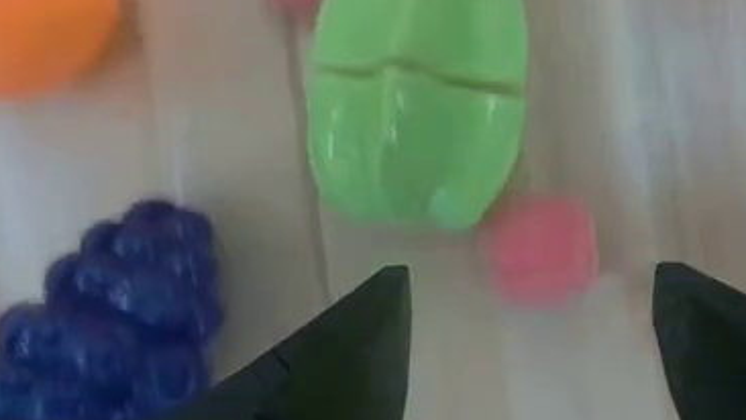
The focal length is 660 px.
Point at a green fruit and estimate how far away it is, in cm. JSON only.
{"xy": [416, 102], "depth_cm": 13.5}
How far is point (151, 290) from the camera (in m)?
0.15
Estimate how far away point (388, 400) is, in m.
0.09
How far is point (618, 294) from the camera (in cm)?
17.0
